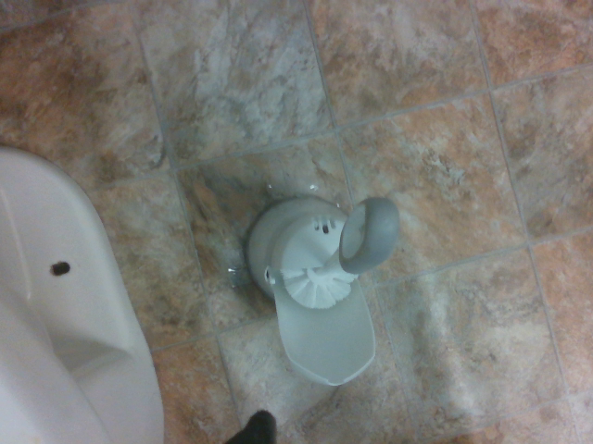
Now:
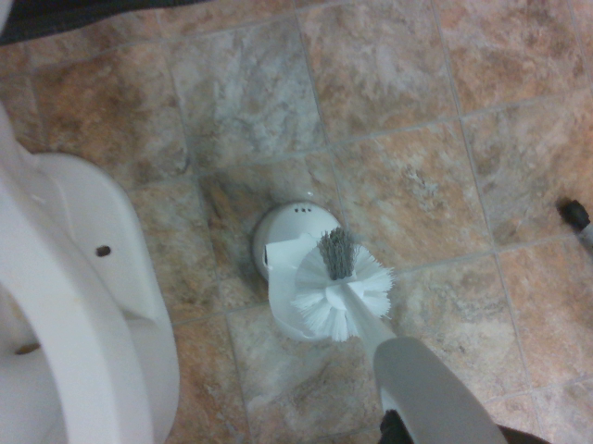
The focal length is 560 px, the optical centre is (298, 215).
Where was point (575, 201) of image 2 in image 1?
out of view
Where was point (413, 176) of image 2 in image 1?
[436, 162]
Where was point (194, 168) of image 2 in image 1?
[171, 161]
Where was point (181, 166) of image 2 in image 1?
[155, 159]
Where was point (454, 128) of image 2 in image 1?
[483, 103]
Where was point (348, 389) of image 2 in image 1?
[365, 412]
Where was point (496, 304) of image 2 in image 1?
[529, 304]
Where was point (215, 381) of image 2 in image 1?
[211, 412]
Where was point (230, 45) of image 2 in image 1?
[214, 5]
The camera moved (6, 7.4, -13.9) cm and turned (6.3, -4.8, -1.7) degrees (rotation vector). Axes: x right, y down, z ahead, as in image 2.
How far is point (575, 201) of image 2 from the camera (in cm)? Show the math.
Same point in image 1: out of view, so can't triangulate
Depth ≈ 81.0 cm
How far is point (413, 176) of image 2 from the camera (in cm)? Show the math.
Same point in image 1: (436, 162)
Lens distortion: small
Without the rotation = (436, 162) rotated by (-6.3, 4.8, 1.7) degrees = (487, 228)
Disparity in x = 487 - 413 = 74 px
Pixels from centre = 487 - 298 = 189 px
Depth = (focal length * move right - pixels from centre * move ahead) / disparity = (560 * 6 - 189 * (-13.9)) / 74 = (3360 - (-2627.1)) / 74 = 5987.1 / 74 = 80.9 cm
